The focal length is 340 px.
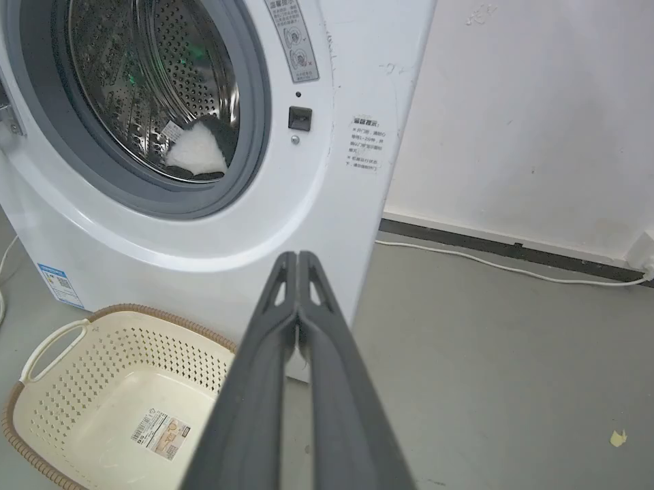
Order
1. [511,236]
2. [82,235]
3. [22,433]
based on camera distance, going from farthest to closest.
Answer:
[511,236] → [82,235] → [22,433]

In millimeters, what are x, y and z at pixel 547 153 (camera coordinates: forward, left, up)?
(788, -491, 206)

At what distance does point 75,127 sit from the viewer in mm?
427

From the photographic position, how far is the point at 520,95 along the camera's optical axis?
2.411ft

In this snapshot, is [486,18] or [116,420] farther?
[486,18]

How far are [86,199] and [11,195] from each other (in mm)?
144

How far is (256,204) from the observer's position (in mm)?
399

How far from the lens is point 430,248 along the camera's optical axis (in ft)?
3.106

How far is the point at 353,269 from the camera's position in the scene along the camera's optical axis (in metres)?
0.399

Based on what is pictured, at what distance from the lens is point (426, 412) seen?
1.997ft

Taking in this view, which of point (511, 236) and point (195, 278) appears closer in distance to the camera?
point (195, 278)

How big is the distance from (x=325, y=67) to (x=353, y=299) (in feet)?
0.877

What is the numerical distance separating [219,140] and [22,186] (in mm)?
310

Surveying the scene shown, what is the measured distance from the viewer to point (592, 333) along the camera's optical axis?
30.82 inches

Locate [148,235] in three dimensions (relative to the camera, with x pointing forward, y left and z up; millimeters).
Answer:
(474, 270, 15)

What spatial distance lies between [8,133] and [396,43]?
1.718 ft

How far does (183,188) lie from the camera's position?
48.7 centimetres

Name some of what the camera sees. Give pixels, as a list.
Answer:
- white cable (1,309)
